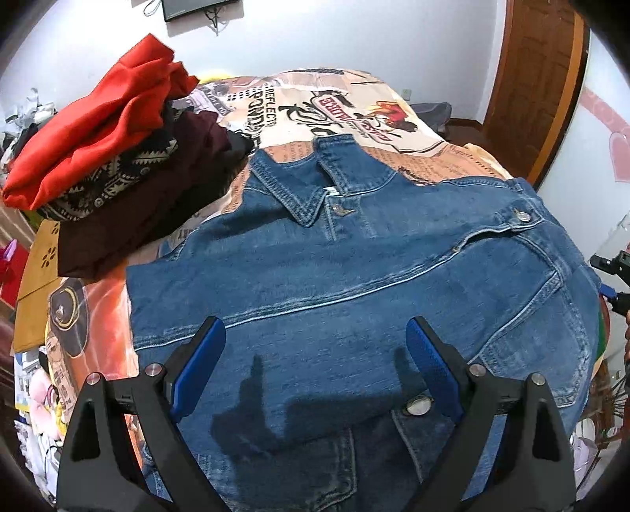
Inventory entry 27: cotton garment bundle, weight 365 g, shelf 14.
Q: Please report the distance between the lens and the bed seen at [354, 102].
A: 535 mm, roughly.
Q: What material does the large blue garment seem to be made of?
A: It seems to be made of denim.
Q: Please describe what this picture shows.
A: A two-jawed gripper with blue pads reaches toward a denim jacket laid on a patterned cover, with a pile of red, black and maroon clothes beside it and a door in the background.
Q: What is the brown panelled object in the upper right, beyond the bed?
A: It is a wooden door.
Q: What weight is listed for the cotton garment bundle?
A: 365 g
Q: Need the closer of the surface at [252, 150] and the surface at [142, 244] to the camera.
A: Going with the surface at [142, 244].
Q: distance from camera to the jacket seen at [354, 284]?
A: Its depth is about 206 mm.
